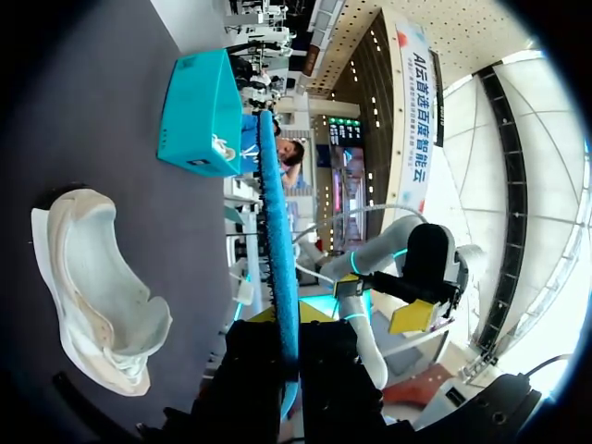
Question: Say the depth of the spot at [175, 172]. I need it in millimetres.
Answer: 439

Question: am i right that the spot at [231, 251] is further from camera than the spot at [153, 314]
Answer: yes

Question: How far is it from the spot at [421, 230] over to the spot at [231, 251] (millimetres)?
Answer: 3161

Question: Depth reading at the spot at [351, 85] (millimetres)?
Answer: 6294

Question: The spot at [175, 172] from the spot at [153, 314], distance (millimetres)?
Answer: 416

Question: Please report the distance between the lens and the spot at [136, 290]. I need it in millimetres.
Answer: 156

